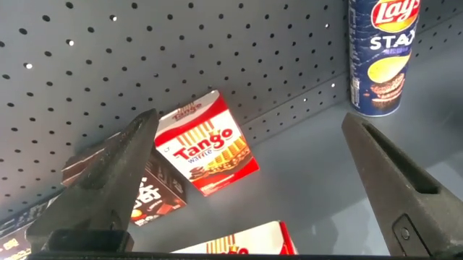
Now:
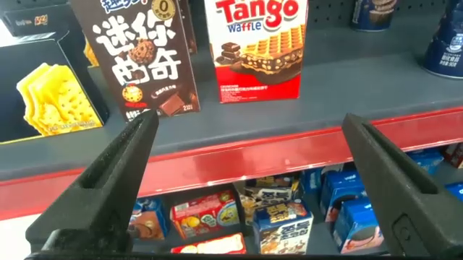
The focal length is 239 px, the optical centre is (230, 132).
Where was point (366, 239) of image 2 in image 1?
out of view
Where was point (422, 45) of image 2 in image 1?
[452, 139]
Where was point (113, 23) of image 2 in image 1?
out of view
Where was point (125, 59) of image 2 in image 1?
out of view
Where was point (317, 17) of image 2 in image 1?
[308, 110]
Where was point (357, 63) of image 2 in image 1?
hidden
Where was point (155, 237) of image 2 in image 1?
out of view
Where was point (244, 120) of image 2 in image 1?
out of view
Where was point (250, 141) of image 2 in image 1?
out of view
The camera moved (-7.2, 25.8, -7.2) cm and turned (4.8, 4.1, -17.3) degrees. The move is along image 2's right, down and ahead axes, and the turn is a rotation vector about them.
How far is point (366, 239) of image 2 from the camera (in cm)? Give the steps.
Match in image 1: out of view, so can't triangulate
Estimated depth ≈ 51.8 cm
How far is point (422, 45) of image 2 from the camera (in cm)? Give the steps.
Match in image 1: (452, 139)
Lens distortion: small
Corrected for the turn = (452, 139) rotated by (-4.8, -4.1, 17.3) degrees = (411, 218)
Shift in y = 218 - 45 = 173 px
Pixels from centre = 218 - 132 = 86 px
Depth = (focal length × move down - pixels from centre × move ahead) / shift = (239 × 25.8 - 86 × (-7.2)) / 173 = (6166.2 - (-619.2)) / 173 = 6785.4 / 173 = 39.2 cm
